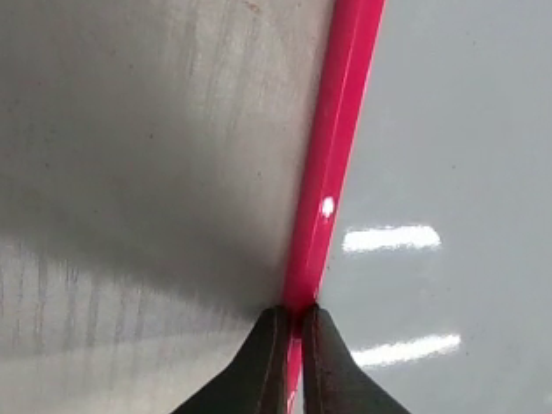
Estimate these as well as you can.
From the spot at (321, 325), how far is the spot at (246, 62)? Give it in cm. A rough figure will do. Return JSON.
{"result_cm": 5}
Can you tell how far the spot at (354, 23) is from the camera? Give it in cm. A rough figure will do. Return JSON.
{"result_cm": 11}
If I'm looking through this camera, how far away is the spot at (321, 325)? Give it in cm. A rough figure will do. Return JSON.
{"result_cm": 13}
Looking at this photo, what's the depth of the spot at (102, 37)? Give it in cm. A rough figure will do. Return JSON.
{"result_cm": 10}
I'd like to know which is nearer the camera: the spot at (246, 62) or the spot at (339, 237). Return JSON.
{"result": "spot at (246, 62)"}
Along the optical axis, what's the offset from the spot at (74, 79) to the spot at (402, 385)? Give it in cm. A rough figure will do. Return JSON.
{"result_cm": 8}
